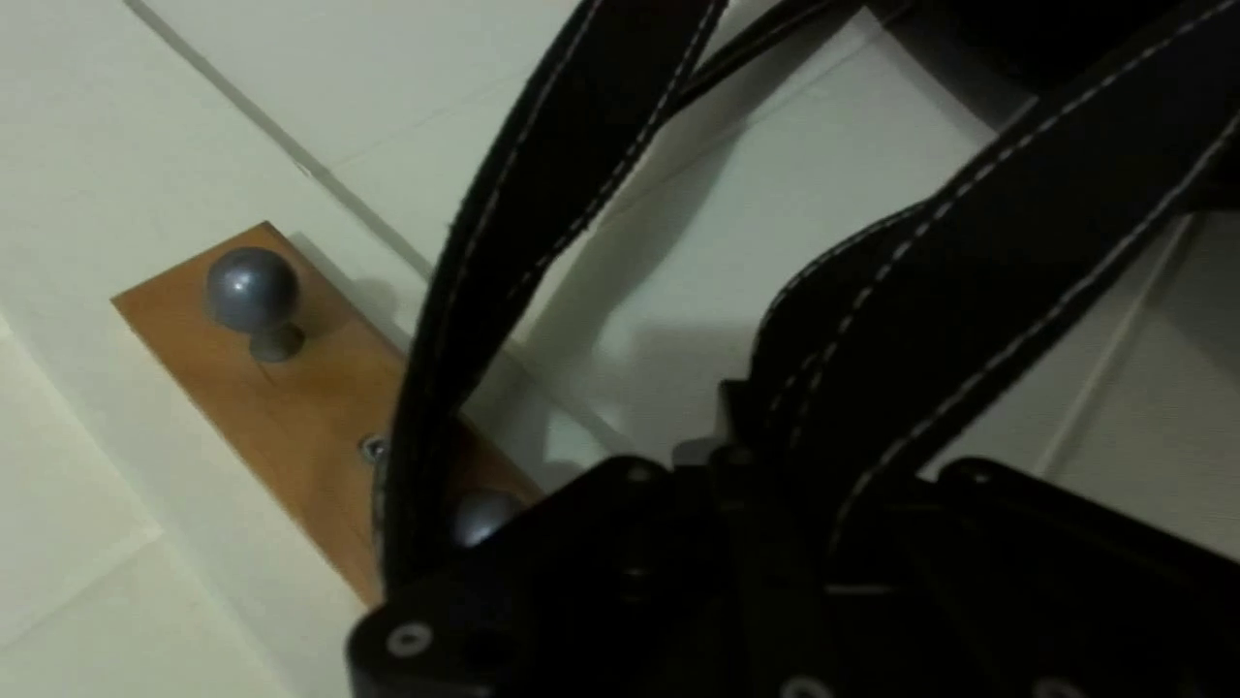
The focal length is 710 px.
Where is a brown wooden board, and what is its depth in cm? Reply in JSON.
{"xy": [300, 416], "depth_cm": 17.0}
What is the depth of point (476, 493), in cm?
14.1
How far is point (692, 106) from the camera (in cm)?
29.9
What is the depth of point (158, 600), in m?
0.177
